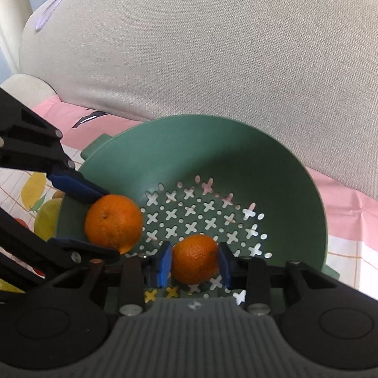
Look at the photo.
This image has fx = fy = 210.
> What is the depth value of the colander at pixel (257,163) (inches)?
7.7 inches
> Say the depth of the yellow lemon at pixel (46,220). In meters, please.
0.175 meters
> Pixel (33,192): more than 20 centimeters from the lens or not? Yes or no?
yes
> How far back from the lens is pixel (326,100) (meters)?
0.216 meters
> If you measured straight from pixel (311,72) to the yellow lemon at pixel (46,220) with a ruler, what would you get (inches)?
13.2 inches
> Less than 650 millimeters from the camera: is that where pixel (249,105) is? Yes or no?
yes
